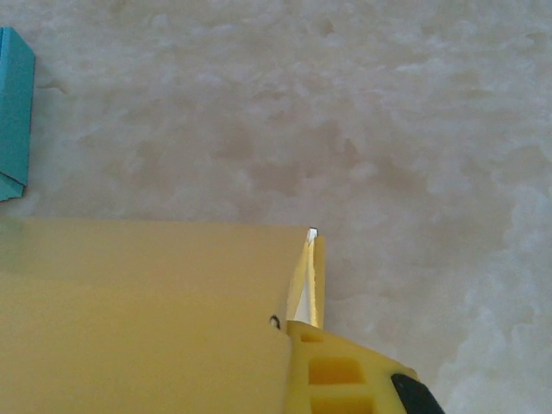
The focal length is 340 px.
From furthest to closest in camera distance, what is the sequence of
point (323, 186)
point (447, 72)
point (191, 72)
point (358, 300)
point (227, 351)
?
point (191, 72) > point (447, 72) > point (323, 186) > point (358, 300) > point (227, 351)

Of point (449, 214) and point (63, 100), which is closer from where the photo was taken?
point (449, 214)

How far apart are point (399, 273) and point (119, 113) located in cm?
23.3

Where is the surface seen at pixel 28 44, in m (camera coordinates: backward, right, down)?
(-0.295, -0.218, -0.146)

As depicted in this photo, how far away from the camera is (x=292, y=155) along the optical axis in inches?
9.26

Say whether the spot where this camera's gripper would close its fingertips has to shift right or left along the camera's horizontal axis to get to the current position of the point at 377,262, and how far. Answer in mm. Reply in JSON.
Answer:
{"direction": "right", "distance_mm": 61}

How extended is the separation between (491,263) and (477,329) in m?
0.04

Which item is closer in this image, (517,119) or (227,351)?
(227,351)

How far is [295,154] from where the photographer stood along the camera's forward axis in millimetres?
235

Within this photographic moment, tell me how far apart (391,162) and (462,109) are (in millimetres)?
67

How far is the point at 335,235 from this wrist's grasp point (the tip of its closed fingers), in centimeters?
12.7

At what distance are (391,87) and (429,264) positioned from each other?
0.430 ft

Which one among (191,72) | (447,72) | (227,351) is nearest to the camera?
(227,351)

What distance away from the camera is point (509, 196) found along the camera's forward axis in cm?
21.2

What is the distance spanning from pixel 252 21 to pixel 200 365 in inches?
11.23

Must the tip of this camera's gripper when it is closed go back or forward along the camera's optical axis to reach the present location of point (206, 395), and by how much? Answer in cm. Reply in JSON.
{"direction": "back", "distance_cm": 3.4}

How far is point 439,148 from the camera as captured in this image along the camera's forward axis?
0.23 meters

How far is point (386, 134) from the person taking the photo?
0.770 ft

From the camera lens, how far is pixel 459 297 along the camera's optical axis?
0.19 meters

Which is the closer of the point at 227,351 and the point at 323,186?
the point at 227,351

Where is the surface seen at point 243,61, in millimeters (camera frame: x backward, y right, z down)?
(-268, -26, -118)

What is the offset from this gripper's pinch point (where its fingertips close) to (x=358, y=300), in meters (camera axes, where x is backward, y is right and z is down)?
(-0.105, 0.048, 0.017)

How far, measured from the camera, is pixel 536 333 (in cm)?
18.5

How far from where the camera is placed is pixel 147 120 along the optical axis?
0.26 m

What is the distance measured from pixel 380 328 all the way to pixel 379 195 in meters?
0.08

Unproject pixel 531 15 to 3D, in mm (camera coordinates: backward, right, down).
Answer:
(-260, 197, -151)

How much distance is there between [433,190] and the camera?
0.22m
